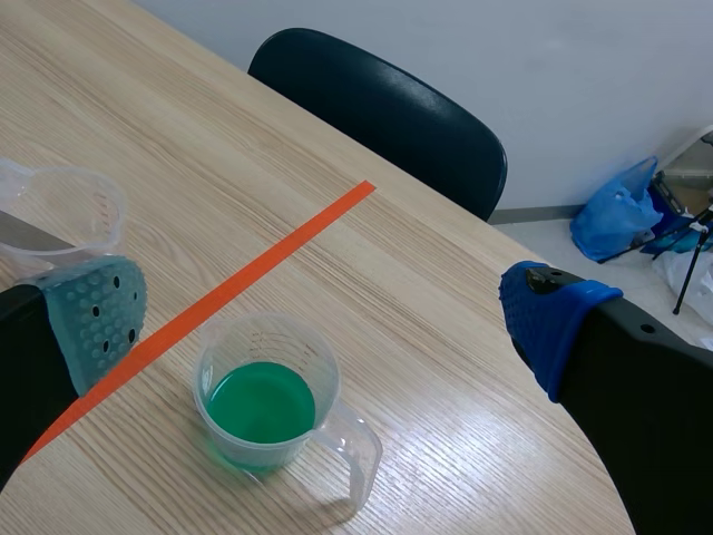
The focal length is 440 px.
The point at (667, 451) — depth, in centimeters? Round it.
The point at (667, 451) has a depth from the camera of 7 cm.
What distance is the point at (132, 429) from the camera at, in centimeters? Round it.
From the lens, the point at (132, 429) is about 31 cm away.
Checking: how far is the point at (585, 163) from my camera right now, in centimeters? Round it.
From the lens, the point at (585, 163) is about 167 cm away.
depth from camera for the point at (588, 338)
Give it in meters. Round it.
Looking through the camera, the point at (588, 338) is about 0.08 m away.
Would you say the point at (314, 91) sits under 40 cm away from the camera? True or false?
false
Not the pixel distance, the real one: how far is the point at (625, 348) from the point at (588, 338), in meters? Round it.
The Euclidean distance from the point at (625, 348) to the point at (588, 338) measures 0.01 m.
